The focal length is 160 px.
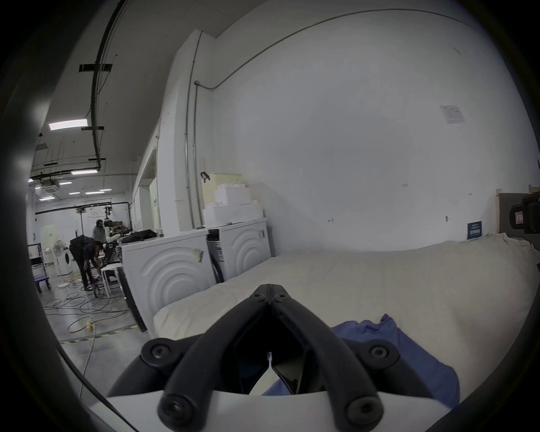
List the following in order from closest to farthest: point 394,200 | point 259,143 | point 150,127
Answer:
point 394,200
point 259,143
point 150,127

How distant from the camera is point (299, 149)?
1.36 m

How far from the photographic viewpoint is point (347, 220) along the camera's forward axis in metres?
1.18

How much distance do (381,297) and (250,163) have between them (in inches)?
66.83

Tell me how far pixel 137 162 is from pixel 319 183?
7.35 m

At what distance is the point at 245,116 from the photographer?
1710mm

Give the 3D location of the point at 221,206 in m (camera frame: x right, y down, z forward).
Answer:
(-0.373, -0.076, 1.178)

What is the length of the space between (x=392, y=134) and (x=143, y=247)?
1.78 meters

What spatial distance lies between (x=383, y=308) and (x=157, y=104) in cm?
519.7

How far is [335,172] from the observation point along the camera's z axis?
1.20m

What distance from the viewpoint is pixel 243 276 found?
0.97m

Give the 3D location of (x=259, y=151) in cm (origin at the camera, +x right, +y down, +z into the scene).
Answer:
(-12.3, -71.3, 164.3)

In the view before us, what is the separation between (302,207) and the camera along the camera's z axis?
4.652ft

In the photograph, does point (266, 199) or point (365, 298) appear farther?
point (266, 199)

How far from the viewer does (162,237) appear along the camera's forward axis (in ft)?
2.75

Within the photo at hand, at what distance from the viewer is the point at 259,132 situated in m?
1.61

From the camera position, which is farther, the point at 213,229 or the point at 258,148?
the point at 258,148

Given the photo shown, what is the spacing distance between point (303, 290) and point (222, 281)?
2.247 ft

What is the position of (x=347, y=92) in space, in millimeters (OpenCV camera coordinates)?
(666, -1081, 999)

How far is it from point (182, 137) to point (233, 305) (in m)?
2.04

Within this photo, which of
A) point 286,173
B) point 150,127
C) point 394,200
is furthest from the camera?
point 150,127

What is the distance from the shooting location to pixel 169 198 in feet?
5.78

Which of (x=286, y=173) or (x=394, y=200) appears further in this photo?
(x=286, y=173)
